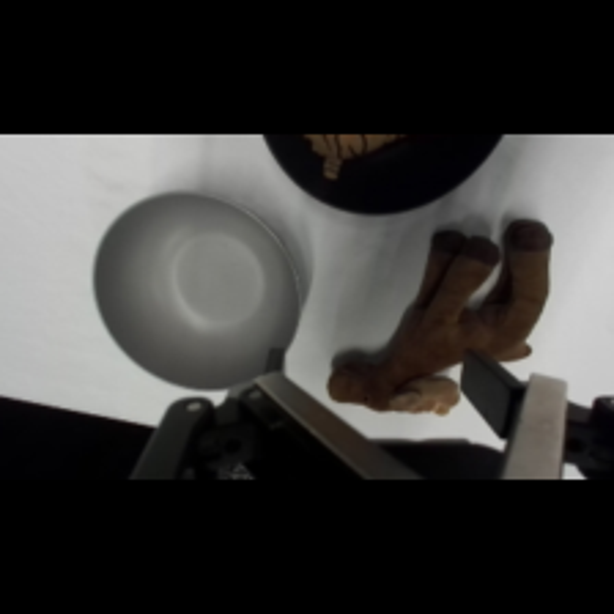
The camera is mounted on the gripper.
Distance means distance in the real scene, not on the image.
distance between point <138, 393> and point <72, 308>: 12 cm
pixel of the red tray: not visible
point <552, 387> observed depth: 10 cm
depth reading for the grey bowl at pixel <198, 286>: 33 cm
